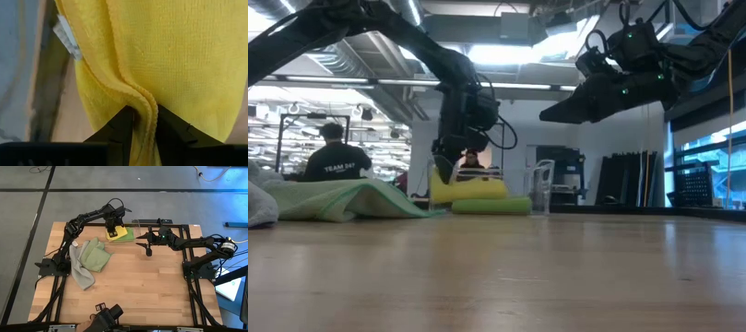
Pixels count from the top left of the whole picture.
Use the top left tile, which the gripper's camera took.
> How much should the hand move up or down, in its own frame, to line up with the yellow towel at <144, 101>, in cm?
1.7 centimetres up.
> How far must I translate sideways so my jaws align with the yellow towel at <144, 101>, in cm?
0.2 centimetres to the left.
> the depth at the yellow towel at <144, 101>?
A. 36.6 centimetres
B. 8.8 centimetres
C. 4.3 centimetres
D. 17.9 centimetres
B. 8.8 centimetres
